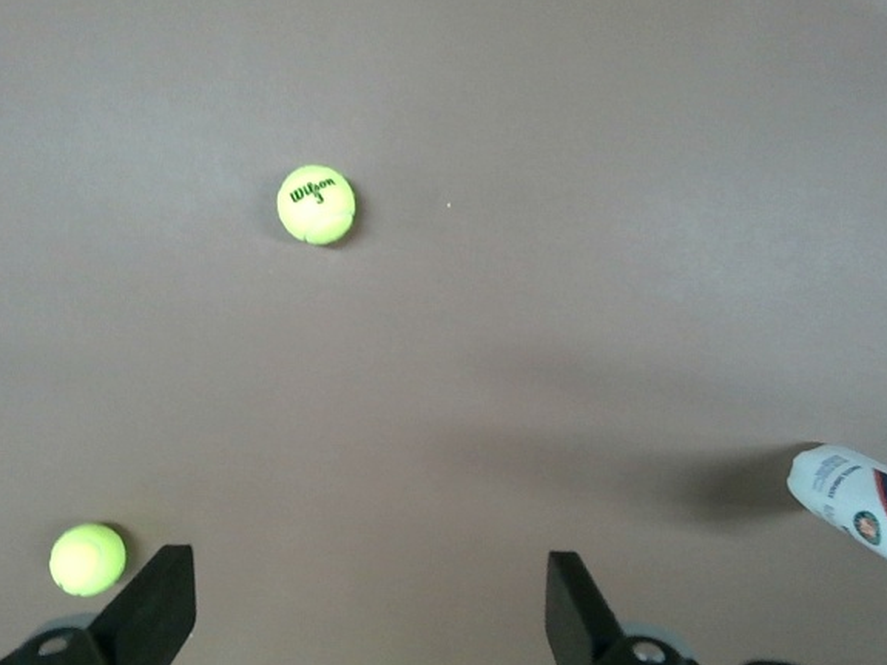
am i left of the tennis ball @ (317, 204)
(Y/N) N
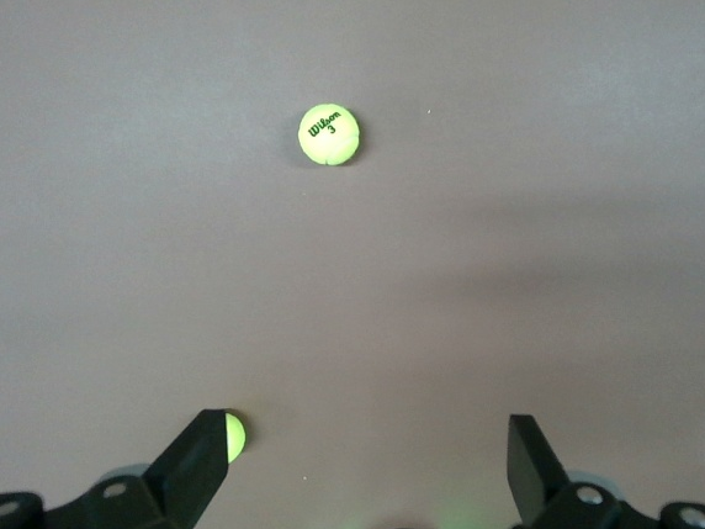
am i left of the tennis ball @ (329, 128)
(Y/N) N
